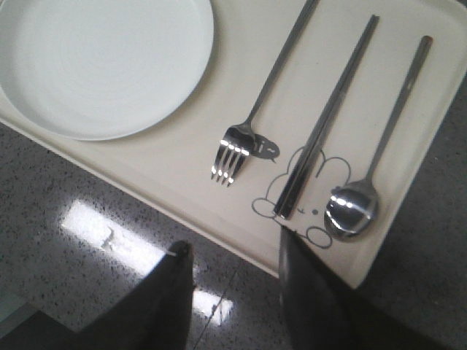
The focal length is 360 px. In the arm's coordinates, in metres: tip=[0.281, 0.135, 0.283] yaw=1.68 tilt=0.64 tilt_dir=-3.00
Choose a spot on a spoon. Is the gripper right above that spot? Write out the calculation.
Spoon: at (352, 204)
Where the gripper would land: (245, 267)
Error right in the image ≈ 0.081 m
Error up in the image ≈ 0.043 m
Image right, in the arm's axes = (cos(yaw), sin(yaw)) = (cos(1.68), sin(1.68)) = (-0.109, 0.994)
Image up, in the arm's axes = (-sin(yaw), cos(yaw)) = (-0.994, -0.109)
Move = error right × image right + error up × image up = 0.081 × (-0.109, 0.994) + 0.043 × (-0.994, -0.109) = (-0.052, 0.076) m
Target = tip + move = (0.281, 0.135) + (-0.052, 0.076) = (0.229, 0.211) m
Distance to move = √((-0.052)² + 0.076²) = 0.092 m
Lined up (within 0.02 m)? 0.092 ≥ 0.02, so no
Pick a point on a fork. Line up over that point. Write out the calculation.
Fork: at (237, 146)
Where the gripper would land: (245, 267)
Error right in the image ≈ -0.004 m
Error up in the image ≈ 0.093 m
Image right, in the arm's axes = (cos(yaw), sin(yaw)) = (cos(1.68), sin(1.68)) = (-0.109, 0.994)
Image up, in the arm's axes = (-sin(yaw), cos(yaw)) = (-0.994, -0.109)
Move = error right × image right + error up × image up = -0.004 × (-0.109, 0.994) + 0.093 × (-0.994, -0.109) = (-0.092, -0.014) m
Target = tip + move = (0.281, 0.135) + (-0.092, -0.014) = (0.189, 0.121) m
Distance to move = √((-0.092)² + (-0.014)²) = 0.093 m
Lined up before moving (within 0.02 m)? 0.093 ≥ 0.02, so no
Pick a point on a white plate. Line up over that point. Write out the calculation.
White plate: at (93, 69)
Where the gripper would land: (245, 267)
Error right in the image ≈ -0.127 m
Error up in the image ≈ 0.168 m
Image right, in the arm's axes = (cos(yaw), sin(yaw)) = (cos(1.68), sin(1.68)) = (-0.109, 0.994)
Image up, in the arm's axes = (-sin(yaw), cos(yaw)) = (-0.994, -0.109)
Move = error right × image right + error up × image up = -0.127 × (-0.109, 0.994) + 0.168 × (-0.994, -0.109) = (-0.153, -0.145) m
Target = tip + move = (0.281, 0.135) + (-0.153, -0.145) = (0.128, -0.010) m
Distance to move = √((-0.153)² + (-0.145)²) = 0.211 m
Lined up before moving (within 0.02 m)? 0.211 ≥ 0.02, so no
